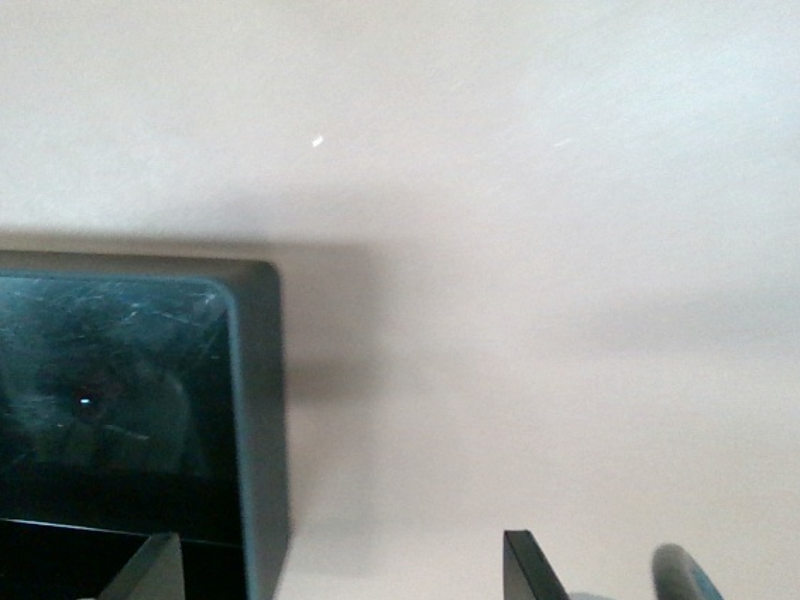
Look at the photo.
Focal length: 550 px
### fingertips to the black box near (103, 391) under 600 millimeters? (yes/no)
Yes

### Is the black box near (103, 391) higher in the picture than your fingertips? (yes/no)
Yes

